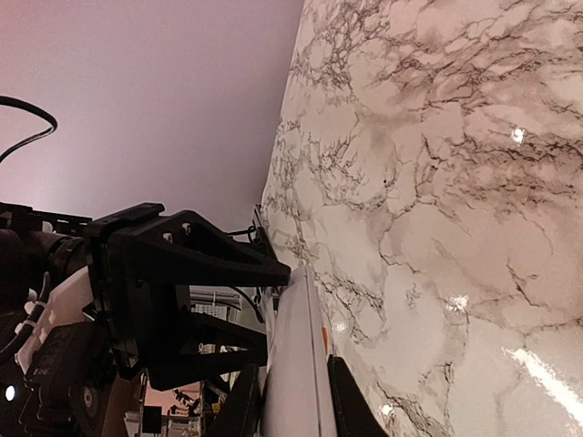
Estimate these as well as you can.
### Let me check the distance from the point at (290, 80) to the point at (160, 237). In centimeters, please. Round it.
58

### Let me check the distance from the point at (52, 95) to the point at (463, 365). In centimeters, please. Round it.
91

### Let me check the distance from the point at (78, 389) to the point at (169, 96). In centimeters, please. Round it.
71

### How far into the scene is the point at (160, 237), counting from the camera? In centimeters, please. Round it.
14

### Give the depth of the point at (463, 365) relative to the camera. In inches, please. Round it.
6

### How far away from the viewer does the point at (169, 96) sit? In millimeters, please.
677

